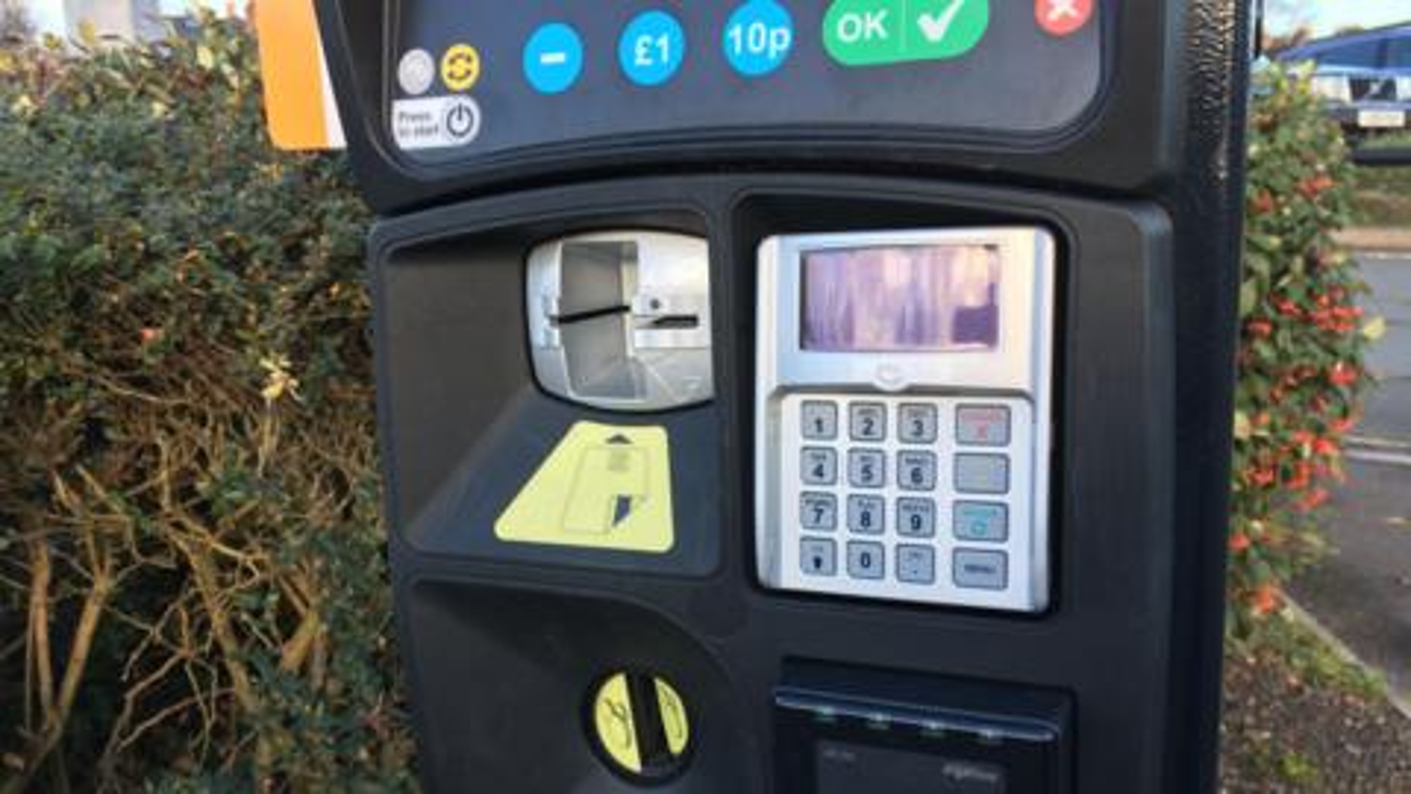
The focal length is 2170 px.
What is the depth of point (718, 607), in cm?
78.8
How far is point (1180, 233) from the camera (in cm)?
70.7
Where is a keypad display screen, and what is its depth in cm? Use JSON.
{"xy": [900, 298], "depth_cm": 75.0}
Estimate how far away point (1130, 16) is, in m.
0.69
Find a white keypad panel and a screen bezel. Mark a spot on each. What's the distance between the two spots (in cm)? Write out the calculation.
White keypad panel: pixel (909, 498), depth ≈ 75.3 cm
Screen bezel: pixel (927, 363), depth ≈ 74.5 cm
Gap across the image ≈ 4.7 cm
Depth gap = 75.3 - 74.5 = 0.8 cm
Distance = sqrt(gap across the image^2 + depth gap^2) = sqrt(4.7^2 + 0.8^2) = 4.8 cm
